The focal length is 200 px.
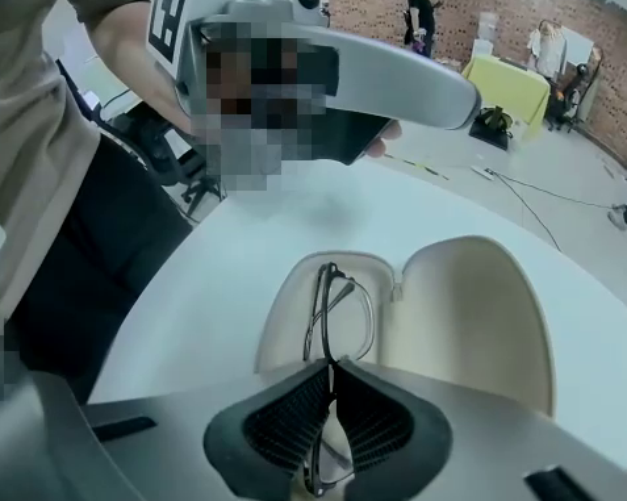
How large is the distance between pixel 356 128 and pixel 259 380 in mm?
200

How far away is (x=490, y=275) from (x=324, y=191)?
0.618 feet

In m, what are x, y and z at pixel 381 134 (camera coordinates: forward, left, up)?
(0.121, -0.045, 0.080)

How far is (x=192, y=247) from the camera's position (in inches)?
8.89

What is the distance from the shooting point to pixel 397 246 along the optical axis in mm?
177

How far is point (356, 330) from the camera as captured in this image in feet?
0.460

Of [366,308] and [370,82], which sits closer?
[370,82]

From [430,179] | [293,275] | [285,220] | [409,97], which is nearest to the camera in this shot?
[409,97]

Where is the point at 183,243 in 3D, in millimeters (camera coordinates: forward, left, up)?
(232, 165, 10)

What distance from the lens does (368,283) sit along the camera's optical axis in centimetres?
15.4

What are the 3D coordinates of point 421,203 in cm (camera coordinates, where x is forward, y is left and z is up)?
(19.9, -11.8, 5.4)

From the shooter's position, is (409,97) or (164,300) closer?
(409,97)

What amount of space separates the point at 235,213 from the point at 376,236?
0.169 meters

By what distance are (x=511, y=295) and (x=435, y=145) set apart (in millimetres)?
1933

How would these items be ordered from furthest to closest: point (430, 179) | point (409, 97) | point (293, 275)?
1. point (430, 179)
2. point (293, 275)
3. point (409, 97)

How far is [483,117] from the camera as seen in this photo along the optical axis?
4.740 feet

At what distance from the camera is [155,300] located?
0.656ft

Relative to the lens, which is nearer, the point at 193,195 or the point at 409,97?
the point at 409,97

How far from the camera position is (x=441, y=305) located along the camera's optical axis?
11.9cm

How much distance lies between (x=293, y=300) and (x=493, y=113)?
8.333 ft

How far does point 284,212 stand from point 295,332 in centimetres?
13.3

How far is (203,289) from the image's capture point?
0.635 feet

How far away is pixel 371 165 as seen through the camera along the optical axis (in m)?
0.246
